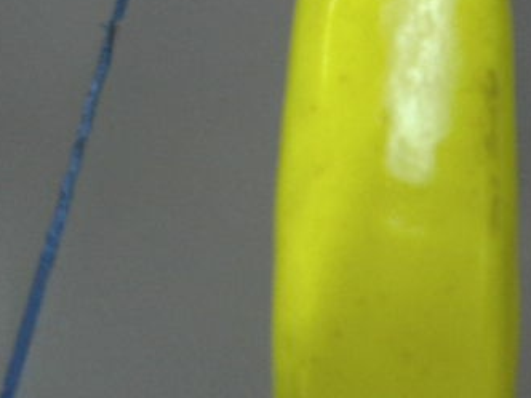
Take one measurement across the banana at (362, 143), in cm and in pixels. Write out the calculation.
Real size ~ 4.0 cm
Endpoints: (280, 143), (515, 143)
Apparent size = 515 - 280 = 235 px
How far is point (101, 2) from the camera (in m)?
0.407
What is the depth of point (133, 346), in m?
0.369
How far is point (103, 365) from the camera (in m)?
0.374
